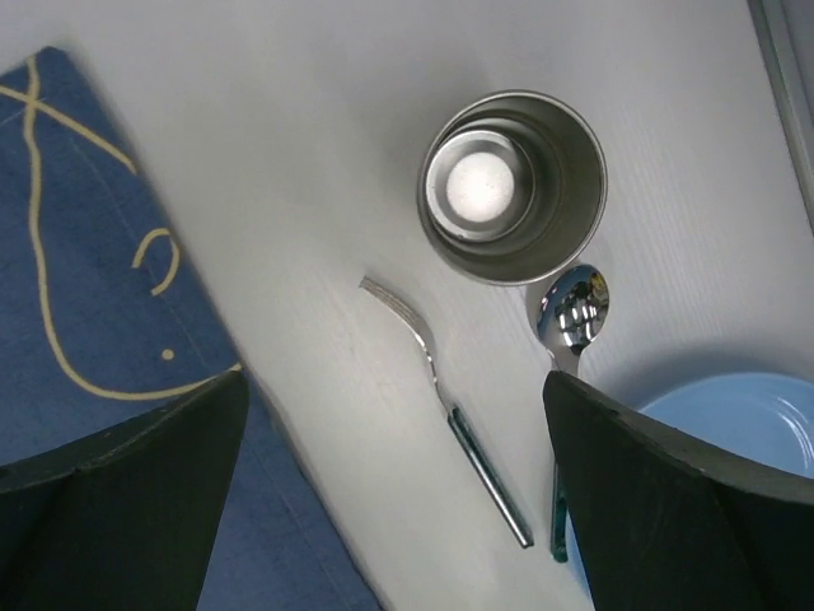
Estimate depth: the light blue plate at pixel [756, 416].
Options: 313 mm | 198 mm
313 mm
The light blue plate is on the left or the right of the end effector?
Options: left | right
right
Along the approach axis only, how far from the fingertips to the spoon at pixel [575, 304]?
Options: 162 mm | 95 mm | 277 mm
95 mm
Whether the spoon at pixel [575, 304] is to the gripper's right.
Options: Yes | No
Yes
